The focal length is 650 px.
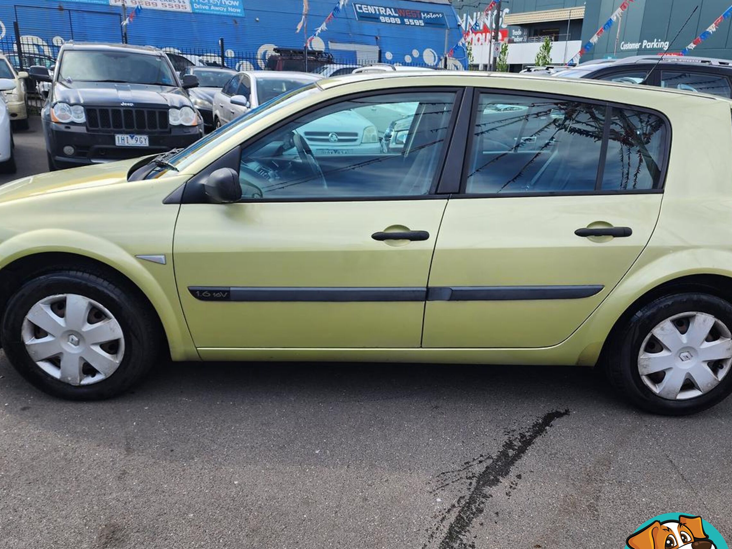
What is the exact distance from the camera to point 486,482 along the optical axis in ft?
8.96

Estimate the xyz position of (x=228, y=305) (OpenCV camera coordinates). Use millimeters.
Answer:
(-650, 149, 3103)

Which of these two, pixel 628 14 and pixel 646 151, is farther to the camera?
pixel 628 14

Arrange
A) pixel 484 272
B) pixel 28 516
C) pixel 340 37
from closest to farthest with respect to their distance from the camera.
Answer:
pixel 28 516 < pixel 484 272 < pixel 340 37

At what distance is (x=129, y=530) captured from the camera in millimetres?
2386

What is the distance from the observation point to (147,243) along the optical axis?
3036mm

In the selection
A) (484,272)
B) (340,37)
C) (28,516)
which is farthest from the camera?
(340,37)

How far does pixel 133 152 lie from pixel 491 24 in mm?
36467

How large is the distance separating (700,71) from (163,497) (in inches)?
274

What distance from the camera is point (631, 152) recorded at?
10.3 feet

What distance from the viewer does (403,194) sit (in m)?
3.09

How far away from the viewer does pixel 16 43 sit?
2386 cm

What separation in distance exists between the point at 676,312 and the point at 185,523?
2413 millimetres

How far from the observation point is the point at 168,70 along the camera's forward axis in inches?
393

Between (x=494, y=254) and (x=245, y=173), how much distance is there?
1227 mm

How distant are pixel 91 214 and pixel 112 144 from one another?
18.7ft

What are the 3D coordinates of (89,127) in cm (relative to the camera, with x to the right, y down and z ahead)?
(-340, -180, 817)

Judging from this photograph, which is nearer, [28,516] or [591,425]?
[28,516]

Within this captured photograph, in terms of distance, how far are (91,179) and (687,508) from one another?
316cm

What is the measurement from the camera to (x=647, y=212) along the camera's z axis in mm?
3076

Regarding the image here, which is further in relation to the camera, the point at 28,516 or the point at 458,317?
the point at 458,317

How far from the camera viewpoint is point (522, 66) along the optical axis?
177 feet

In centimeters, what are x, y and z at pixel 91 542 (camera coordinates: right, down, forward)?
(-98, 96, 232)
